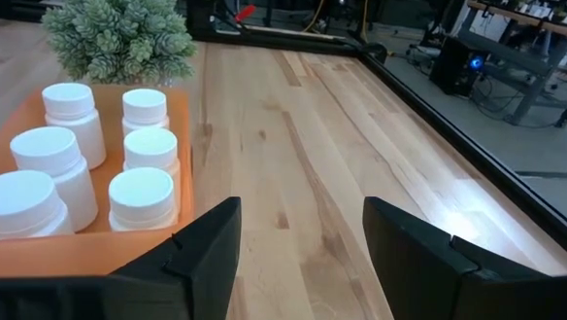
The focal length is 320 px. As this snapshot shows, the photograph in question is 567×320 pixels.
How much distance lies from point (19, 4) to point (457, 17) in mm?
4165

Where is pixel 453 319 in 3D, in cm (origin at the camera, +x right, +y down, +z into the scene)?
(3.4, 3.2, 6.3)

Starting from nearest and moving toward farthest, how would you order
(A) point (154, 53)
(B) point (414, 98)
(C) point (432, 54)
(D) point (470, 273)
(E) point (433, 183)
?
1. (D) point (470, 273)
2. (A) point (154, 53)
3. (E) point (433, 183)
4. (B) point (414, 98)
5. (C) point (432, 54)

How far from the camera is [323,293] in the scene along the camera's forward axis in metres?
0.230

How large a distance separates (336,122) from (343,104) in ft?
0.221

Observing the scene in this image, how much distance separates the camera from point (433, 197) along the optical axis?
0.347 metres

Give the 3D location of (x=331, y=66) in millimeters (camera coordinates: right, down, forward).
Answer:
(101, -197, 670)

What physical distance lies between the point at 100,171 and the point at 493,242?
38.0cm

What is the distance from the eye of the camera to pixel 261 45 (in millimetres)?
700

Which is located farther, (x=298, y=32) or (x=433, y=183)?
(x=298, y=32)

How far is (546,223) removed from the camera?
331mm

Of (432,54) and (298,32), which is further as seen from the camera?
(432,54)

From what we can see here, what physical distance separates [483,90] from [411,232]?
13.147ft

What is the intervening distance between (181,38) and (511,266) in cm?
35.8

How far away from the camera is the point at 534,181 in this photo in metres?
2.142

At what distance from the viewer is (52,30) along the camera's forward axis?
303mm

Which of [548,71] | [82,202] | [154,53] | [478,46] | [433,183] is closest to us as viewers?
[82,202]

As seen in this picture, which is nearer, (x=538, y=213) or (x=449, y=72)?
(x=538, y=213)

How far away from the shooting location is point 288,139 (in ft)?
1.306

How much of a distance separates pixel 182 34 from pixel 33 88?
21.7 cm

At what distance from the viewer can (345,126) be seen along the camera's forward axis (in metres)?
0.452

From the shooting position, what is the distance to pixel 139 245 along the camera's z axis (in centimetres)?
16.6

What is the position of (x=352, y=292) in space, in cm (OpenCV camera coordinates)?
(5.1, 9.8, 23.4)
